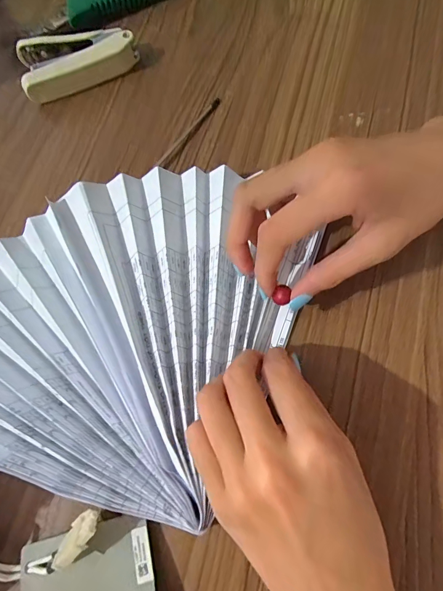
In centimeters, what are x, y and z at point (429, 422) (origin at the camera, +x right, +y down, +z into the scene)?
(11.4, 7.0, 19.9)

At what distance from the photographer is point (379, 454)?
195mm

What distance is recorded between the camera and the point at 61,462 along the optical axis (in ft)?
0.625

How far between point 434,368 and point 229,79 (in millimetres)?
256

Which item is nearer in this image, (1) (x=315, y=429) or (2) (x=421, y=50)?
(1) (x=315, y=429)

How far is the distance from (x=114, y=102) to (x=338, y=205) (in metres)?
0.221

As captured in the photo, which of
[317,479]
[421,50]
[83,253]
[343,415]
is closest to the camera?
[317,479]

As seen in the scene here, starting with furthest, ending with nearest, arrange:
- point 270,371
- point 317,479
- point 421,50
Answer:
point 421,50 > point 270,371 > point 317,479

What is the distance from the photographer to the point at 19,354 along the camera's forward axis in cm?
21.6

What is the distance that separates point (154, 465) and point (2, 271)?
160mm

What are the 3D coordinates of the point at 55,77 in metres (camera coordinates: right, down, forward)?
(-0.127, -0.166, 0.275)

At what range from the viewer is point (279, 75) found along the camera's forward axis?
282 mm

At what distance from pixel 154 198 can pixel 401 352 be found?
0.582 ft

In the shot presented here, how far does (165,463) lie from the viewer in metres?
0.188

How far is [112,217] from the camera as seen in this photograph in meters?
0.233

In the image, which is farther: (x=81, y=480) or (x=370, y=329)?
(x=370, y=329)

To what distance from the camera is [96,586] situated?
176mm

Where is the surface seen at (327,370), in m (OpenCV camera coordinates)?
(0.062, 0.044, 0.211)

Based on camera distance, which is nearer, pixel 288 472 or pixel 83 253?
pixel 288 472

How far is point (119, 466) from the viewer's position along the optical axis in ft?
0.615

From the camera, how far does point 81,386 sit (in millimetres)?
206

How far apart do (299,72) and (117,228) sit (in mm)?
185

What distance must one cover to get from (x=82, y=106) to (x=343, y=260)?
0.797ft
